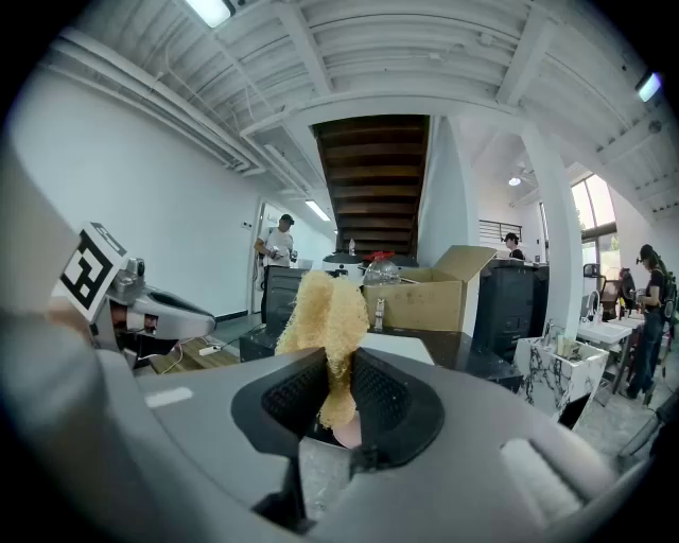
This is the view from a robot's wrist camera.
camera range to the surface at (414, 135) = 1.33 m
camera range to the surface at (261, 188) = 2.52 m
camera range to the surface at (232, 199) = 2.05 m
camera range to the surface at (334, 155) = 1.69 m
camera range to the surface at (357, 149) = 1.62 m
camera range to the surface at (222, 140) = 1.32 m
